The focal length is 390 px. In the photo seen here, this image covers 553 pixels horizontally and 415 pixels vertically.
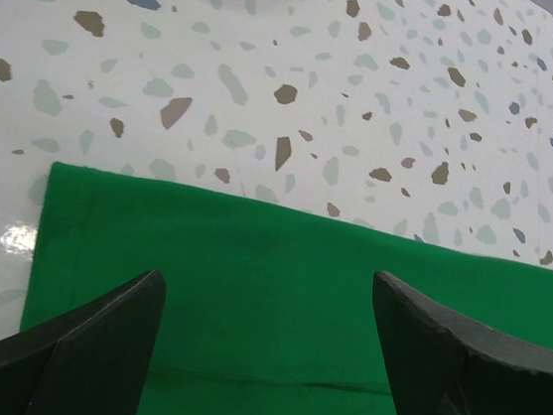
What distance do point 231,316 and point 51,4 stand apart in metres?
0.215

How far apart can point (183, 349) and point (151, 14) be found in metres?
0.212

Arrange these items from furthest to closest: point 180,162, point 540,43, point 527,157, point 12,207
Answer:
point 540,43
point 527,157
point 180,162
point 12,207

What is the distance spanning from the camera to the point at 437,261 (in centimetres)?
27.8

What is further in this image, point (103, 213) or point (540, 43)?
point (540, 43)

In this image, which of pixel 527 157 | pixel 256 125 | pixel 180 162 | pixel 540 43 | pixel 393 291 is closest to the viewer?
pixel 393 291

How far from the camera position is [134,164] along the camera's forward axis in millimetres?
229

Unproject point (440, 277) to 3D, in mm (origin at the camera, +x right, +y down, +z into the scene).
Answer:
(119, 51, 276)

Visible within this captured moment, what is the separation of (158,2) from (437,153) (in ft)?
0.771

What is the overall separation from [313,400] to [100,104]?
8.43 inches

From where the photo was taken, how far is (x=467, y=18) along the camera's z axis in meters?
0.372

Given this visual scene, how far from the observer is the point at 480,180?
1.054 feet

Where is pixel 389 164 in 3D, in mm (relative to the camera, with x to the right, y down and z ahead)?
(86, -33, 293)

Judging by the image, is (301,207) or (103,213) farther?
(301,207)

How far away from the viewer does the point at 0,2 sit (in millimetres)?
228

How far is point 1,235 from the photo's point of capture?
19.7 centimetres

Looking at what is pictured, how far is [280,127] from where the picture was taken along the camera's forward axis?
0.269 m

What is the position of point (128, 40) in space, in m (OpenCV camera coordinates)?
(-0.093, -0.106, 0.248)

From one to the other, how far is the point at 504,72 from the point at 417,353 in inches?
14.59

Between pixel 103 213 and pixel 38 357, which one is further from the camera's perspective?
pixel 103 213

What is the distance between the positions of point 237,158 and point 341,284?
10.5 cm

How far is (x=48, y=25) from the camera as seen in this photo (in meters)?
0.233

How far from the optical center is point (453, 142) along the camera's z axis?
32.2 cm
